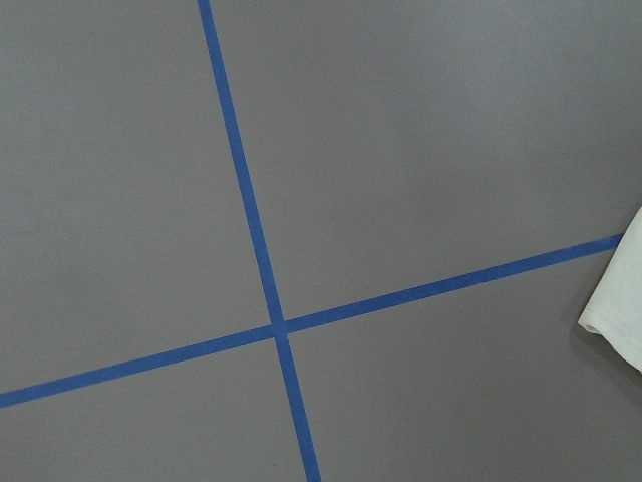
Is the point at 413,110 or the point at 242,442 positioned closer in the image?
the point at 242,442

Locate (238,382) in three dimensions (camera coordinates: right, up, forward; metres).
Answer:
(-0.062, -0.103, 0.347)

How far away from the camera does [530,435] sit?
0.341 metres

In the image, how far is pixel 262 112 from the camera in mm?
386

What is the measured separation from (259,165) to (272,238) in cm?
6.2

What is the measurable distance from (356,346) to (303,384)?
48 mm

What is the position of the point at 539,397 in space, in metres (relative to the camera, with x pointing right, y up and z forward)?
(0.161, -0.114, 0.345)

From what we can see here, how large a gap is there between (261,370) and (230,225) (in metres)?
0.114

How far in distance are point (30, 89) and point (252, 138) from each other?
19.2 centimetres

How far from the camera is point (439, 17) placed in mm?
402

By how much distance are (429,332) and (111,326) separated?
241mm

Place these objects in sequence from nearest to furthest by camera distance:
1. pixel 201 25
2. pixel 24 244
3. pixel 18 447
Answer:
1. pixel 18 447
2. pixel 24 244
3. pixel 201 25

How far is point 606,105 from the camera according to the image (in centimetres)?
38.8

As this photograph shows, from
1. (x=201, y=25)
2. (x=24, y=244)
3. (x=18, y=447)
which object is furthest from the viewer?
(x=201, y=25)

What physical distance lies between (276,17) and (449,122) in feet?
0.570

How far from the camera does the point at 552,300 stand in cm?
35.8

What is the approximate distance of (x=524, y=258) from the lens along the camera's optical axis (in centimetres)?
36.5

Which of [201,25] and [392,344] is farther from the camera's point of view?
[201,25]

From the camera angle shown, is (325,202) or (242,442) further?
(325,202)

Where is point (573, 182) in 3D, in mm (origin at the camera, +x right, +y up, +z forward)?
(203, 50, 376)

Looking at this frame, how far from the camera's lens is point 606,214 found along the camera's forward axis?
37.1 centimetres

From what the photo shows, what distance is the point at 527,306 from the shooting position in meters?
0.358

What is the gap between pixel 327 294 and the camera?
1.178 ft
